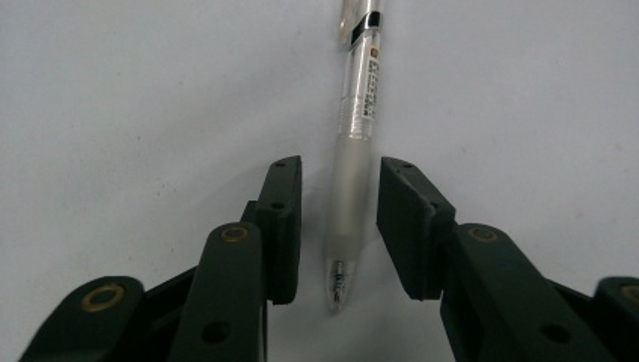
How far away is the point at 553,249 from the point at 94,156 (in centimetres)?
16.4

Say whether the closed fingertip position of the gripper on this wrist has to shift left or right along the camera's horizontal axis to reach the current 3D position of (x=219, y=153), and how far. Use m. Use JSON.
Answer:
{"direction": "left", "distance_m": 0.046}

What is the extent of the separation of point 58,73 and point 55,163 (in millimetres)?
35

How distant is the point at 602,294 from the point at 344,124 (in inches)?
3.08

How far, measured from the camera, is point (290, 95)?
116 mm

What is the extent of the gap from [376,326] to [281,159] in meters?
0.07

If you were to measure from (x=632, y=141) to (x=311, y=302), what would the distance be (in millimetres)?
119

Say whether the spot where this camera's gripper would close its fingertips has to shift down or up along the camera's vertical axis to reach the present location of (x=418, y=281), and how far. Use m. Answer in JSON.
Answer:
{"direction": "down", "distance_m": 0.018}

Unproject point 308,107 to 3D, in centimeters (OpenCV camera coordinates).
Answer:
(-0.3, -2.6, 11.6)

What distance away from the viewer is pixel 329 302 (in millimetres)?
111

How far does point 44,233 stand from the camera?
0.392ft

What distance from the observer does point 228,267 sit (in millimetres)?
61

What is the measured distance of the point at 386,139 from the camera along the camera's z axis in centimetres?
11.3

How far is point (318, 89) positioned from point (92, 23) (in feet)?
0.30

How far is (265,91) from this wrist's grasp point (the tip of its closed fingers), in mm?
49

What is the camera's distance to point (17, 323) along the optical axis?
118mm

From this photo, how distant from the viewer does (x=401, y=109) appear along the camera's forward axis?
0.11 meters

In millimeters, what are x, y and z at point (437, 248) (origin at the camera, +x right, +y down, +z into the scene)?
(27, 15, 74)

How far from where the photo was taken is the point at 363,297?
11.1cm

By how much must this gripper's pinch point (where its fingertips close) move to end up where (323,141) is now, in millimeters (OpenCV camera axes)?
(-9, -20, 2)

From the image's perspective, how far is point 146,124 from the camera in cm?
12.0

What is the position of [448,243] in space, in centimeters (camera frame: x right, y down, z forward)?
(3.0, 1.4, 7.4)
